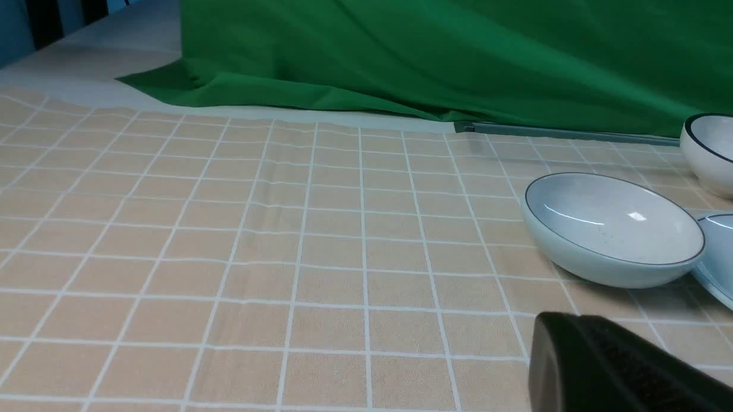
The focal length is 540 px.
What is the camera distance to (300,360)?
304mm

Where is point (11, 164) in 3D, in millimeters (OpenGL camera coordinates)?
(-301, 35, -461)

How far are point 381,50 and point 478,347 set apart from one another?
39.2cm

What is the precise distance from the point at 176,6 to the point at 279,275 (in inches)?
30.87

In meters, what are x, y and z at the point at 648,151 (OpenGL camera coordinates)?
(0.318, 0.062, -0.607)

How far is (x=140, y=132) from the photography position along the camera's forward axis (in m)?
0.536

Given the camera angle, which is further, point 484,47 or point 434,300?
point 484,47

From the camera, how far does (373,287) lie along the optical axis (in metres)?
0.365

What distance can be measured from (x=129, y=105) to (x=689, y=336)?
558mm

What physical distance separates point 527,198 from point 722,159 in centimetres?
21.1

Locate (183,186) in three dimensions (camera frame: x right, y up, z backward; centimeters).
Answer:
(-15.4, 1.7, -45.6)

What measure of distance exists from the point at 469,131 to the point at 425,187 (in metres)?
0.154

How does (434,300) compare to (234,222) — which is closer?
(434,300)

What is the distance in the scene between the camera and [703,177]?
51.4 cm

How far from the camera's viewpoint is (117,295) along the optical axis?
1.106ft

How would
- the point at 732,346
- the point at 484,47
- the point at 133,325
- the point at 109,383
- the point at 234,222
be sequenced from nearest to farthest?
1. the point at 109,383
2. the point at 133,325
3. the point at 732,346
4. the point at 234,222
5. the point at 484,47

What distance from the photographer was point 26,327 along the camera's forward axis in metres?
0.309

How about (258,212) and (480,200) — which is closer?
(258,212)

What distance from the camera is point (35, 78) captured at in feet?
2.081

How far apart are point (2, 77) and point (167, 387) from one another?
0.526m

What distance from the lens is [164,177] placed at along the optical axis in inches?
18.31

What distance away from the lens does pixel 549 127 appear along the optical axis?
0.644m

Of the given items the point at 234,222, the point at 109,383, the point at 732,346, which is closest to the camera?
the point at 109,383
